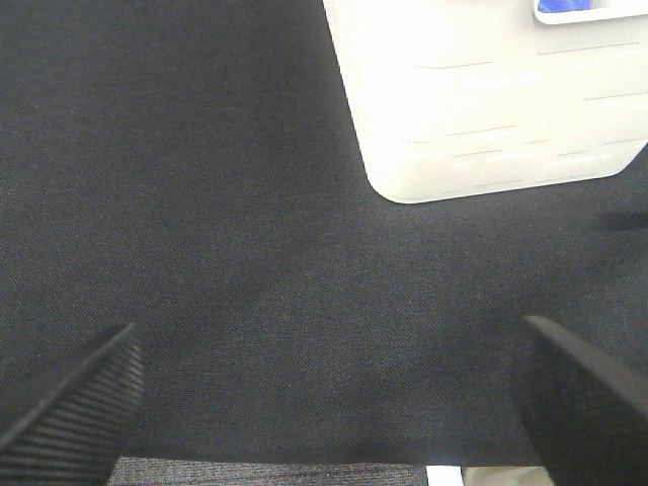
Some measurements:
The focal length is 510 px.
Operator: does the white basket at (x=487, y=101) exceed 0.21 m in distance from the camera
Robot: yes
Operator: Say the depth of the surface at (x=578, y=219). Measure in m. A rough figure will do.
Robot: 0.40
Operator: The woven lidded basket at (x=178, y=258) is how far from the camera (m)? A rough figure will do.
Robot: can't see any woven lidded basket
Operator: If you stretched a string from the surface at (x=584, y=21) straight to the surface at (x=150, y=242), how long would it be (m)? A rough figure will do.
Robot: 0.32
